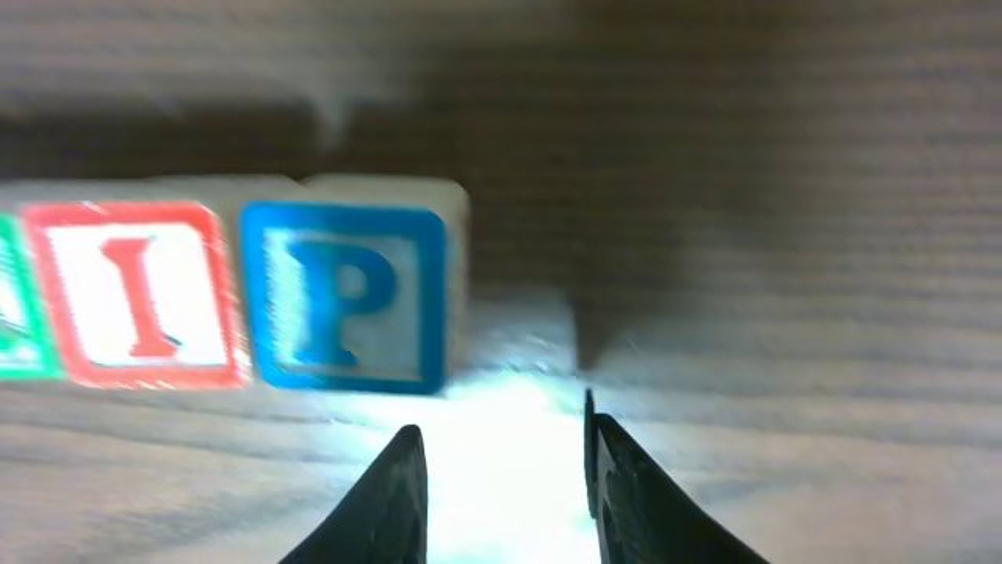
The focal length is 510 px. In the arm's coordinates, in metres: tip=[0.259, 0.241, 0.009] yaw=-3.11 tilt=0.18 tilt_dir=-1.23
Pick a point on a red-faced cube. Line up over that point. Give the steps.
Red-faced cube: pixel (130, 256)
Spot straight below the gripper: (500, 411)
Offset right in the image ≈ -0.053 m
Offset up in the image ≈ 0.042 m
Image right, in the arm's axes = (cos(yaw), sin(yaw)) = (cos(-3.11), sin(-3.11)) = (-1.000, -0.032)
Image up, in the arm's axes = (-sin(yaw), cos(yaw)) = (0.032, -1.000)
Move = offset right · image right + offset up · image up = -0.053 · (-1.000, -0.032) + 0.042 · (0.032, -1.000) = (0.054, -0.040) m
New position = tip + move = (0.259, 0.241) + (0.054, -0.040) = (0.313, 0.201) m
Distance to move = √(0.054² + (-0.040)²) = 0.067 m
Lined up before the move (within 0.02 m)? 0.067 ≥ 0.02, so no
